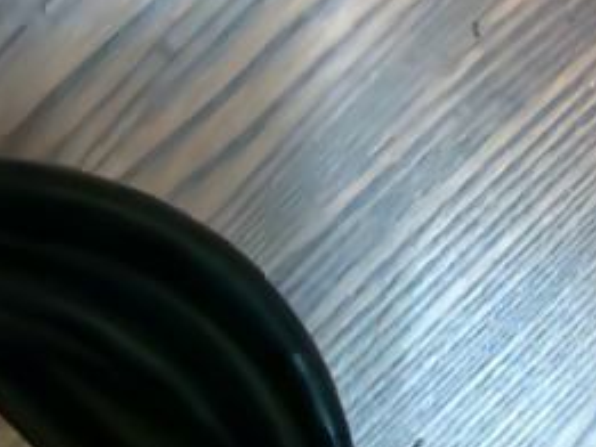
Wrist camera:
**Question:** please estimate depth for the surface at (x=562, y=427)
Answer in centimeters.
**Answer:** It's 19.7 cm away.

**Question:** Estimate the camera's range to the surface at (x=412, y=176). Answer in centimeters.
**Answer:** Looks like 17.3 cm.

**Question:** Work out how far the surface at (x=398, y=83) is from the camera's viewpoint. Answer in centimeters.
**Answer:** That's 16.8 cm.

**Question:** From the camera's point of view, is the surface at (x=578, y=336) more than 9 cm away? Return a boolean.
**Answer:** true

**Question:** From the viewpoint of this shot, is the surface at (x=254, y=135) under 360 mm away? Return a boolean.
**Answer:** true

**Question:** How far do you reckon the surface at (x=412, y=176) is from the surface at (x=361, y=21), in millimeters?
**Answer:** The distance is about 37 mm.

